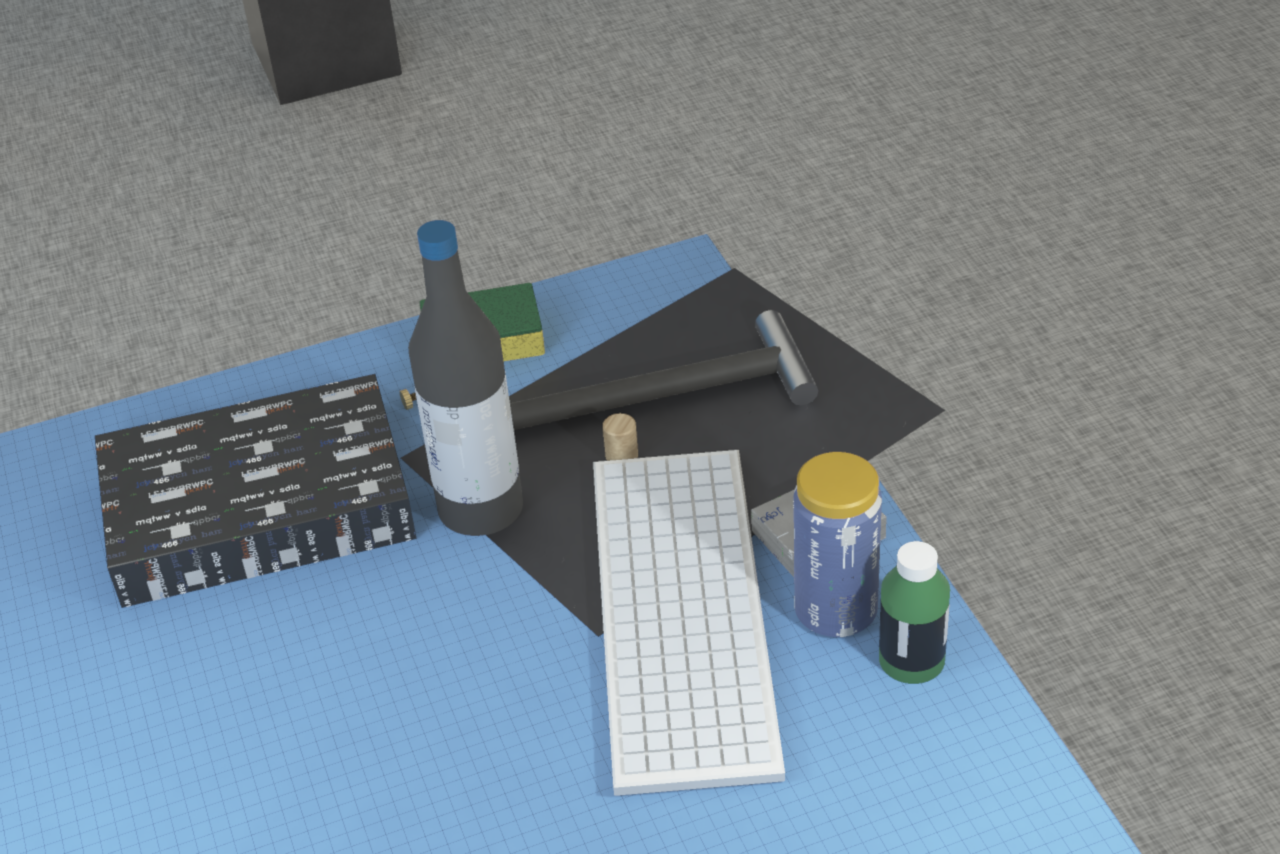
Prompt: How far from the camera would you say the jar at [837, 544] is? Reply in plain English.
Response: I'd say 1.50 metres.

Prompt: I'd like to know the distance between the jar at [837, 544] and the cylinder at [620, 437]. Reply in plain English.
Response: Best guess: 0.29 metres.

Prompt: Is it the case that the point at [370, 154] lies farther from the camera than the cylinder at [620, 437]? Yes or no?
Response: Yes.

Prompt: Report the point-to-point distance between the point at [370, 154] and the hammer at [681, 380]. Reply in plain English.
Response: Roughly 1.73 metres in a straight line.

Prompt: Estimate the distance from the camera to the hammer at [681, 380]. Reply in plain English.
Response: 1.80 metres, roughly.

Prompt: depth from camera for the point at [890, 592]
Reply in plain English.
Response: The camera is 1.50 metres from the point at [890, 592].

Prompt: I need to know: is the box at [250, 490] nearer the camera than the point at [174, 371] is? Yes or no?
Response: Yes.

